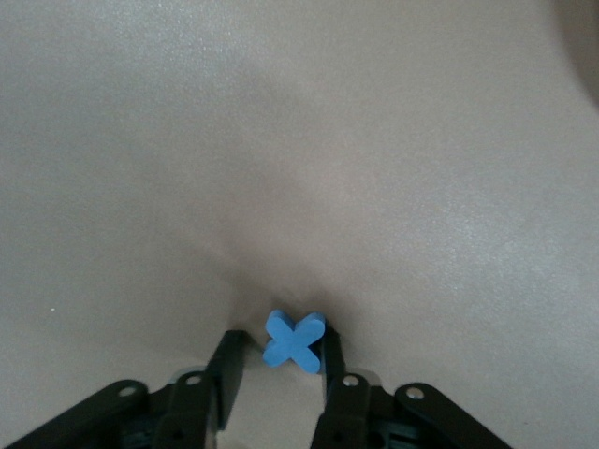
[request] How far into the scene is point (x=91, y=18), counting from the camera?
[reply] 13.7 cm
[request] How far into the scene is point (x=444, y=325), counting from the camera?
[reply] 15.1 cm
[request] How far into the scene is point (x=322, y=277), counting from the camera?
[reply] 15.0 cm
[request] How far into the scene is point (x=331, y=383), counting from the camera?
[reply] 12.0 cm
